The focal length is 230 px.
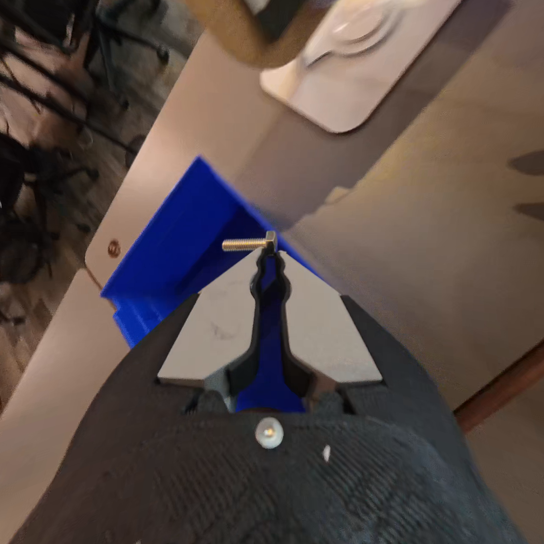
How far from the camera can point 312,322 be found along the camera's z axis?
3.25 inches

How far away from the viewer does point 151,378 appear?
0.06m

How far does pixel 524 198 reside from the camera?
0.712 ft

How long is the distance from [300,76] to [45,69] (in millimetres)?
2284

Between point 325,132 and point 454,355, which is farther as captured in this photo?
point 325,132

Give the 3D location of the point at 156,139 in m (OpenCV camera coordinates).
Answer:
(-0.199, -0.227, 0.394)

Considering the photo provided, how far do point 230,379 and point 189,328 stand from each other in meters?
0.02

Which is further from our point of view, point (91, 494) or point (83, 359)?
point (83, 359)

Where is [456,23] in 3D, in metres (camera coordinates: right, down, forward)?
(0.191, -0.257, 0.238)

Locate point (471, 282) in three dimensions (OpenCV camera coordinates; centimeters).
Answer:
(20.0, 1.0, 23.0)

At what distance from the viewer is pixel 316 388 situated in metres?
0.07

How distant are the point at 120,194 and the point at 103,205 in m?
1.48

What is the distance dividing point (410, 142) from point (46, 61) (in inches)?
118.83

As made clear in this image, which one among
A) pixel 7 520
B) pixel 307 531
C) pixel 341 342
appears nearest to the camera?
pixel 307 531

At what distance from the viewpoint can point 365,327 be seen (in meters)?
0.08

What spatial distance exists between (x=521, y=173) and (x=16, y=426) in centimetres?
102.0

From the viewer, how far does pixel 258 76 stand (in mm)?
323

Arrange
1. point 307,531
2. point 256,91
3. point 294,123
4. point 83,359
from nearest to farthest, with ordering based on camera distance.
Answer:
point 307,531 < point 294,123 < point 256,91 < point 83,359

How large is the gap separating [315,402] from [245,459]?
0.101 ft

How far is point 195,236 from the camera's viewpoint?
31.2 cm

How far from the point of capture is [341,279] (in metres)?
0.28

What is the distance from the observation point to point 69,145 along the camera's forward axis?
1746 millimetres

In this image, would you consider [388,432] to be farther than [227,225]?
No
